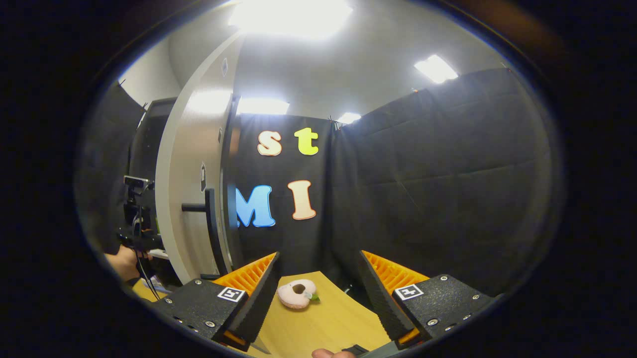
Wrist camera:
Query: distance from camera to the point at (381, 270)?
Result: Looks like 100 millimetres.
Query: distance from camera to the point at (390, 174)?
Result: Looks like 853 millimetres.
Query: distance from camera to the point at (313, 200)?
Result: Looks like 1119 millimetres.
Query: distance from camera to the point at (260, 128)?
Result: Looks like 1188 millimetres.
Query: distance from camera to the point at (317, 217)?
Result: Looks like 1089 millimetres.
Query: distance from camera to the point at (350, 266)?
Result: Looks like 948 millimetres.
